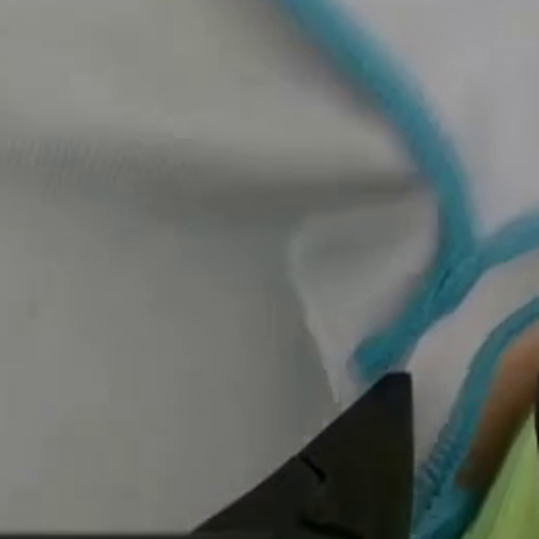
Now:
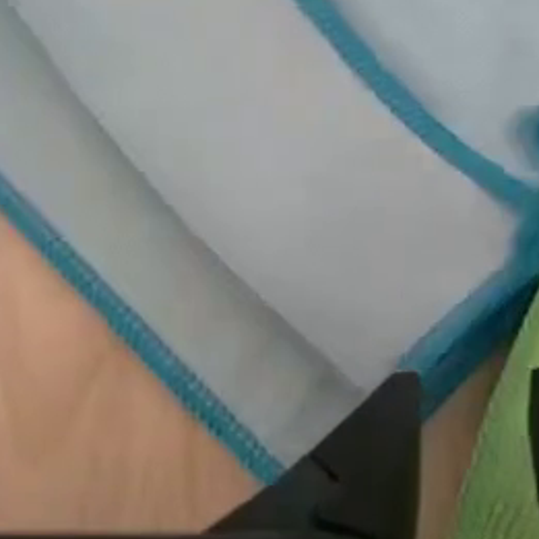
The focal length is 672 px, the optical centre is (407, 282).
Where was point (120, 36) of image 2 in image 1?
[129, 8]
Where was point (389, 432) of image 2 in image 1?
on the gripper
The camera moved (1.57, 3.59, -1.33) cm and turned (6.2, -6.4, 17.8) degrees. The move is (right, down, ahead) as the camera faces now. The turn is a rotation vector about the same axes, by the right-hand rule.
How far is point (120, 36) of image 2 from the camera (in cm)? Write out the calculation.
Match in image 1: (129, 8)
Lens distortion: small
Corrected for the turn = (129, 8) rotated by (-6.2, 6.4, -17.8) degrees = (165, 177)
Parallax in y = 177 - 36 = 141 px
Pixels from centre = 177 - 282 = -105 px
Depth = (focal length * move down - pixels from centre * move ahead) / parallax = (672 * 3.59 - (-105) * (-1.33)) / 141 = (2412.48 - 139.65) / 141 = 2272.83 / 141 = 16.1 cm
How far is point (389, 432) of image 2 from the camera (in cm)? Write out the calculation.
Match in image 1: it moves with the camera, so can't triangulate
Estimated depth ~ 8.0 cm
